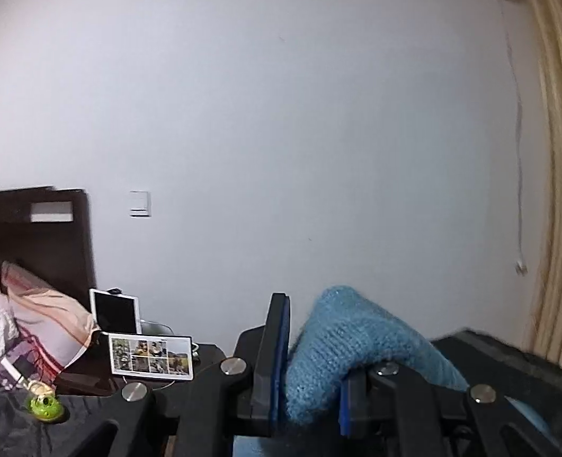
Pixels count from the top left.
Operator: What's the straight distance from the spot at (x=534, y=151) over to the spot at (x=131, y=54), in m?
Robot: My estimate is 1.75 meters.
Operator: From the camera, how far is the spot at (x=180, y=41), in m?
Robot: 1.06 meters, roughly.
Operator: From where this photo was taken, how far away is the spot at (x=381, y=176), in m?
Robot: Maybe 1.12 meters.
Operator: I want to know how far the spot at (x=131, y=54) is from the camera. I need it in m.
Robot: Somewhere near 1.06 meters.
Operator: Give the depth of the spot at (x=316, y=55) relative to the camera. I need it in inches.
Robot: Approximately 42 inches.
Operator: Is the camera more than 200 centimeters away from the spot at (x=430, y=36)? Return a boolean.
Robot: False
